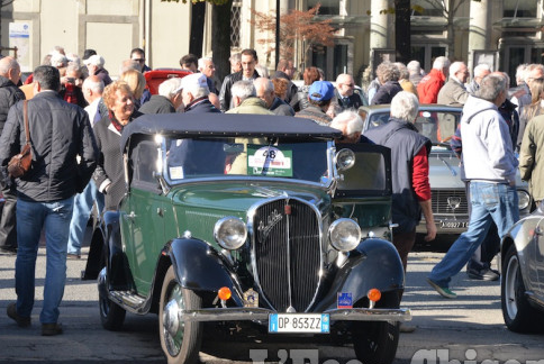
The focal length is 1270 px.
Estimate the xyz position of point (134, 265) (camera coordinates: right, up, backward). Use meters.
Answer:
(-1.03, -0.63, -9.50)

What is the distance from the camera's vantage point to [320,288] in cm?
838

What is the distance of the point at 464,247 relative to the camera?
11619 mm

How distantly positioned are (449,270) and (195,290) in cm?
425

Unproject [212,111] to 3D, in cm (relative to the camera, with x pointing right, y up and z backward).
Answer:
(-57, 68, -1237)

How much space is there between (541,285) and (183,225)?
2.88 metres

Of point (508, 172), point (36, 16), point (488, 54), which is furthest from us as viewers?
point (36, 16)

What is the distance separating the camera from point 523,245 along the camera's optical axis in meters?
10.3

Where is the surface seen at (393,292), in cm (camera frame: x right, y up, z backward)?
(81, -74, -848)

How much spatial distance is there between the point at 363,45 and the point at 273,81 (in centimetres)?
4547

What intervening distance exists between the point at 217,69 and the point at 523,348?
19286 millimetres

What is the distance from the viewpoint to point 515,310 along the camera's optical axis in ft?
34.0

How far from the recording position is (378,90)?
58.3 feet

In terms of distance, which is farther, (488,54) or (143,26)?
(143,26)

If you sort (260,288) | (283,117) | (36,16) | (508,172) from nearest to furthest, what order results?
(260,288), (283,117), (508,172), (36,16)

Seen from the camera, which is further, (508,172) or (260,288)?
(508,172)

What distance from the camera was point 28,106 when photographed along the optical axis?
31.8ft

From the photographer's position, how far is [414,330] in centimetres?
1013

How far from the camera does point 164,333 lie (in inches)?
333

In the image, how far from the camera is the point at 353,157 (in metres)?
9.30

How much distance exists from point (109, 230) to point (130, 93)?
168 cm

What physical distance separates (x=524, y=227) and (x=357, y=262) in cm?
244

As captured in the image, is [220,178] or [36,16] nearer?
[220,178]
